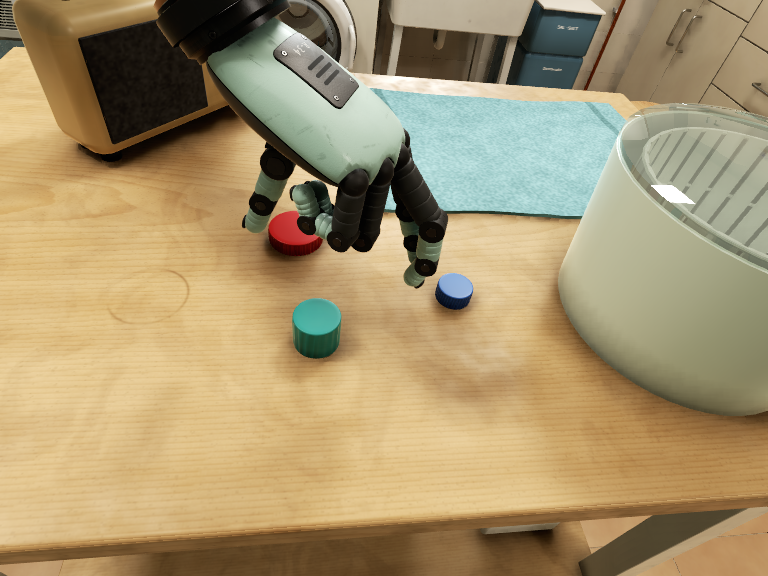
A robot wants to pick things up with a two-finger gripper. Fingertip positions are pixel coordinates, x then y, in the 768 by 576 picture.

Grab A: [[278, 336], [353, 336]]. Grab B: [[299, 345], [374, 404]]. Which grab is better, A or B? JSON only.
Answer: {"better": "A", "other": "finger_hits_object"}

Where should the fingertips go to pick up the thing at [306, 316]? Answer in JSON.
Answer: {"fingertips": [[280, 334], [352, 335]]}

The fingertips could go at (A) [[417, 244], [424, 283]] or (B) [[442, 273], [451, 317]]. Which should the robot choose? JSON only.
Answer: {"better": "B", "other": "misses"}

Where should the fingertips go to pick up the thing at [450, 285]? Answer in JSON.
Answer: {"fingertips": [[425, 285], [480, 303]]}

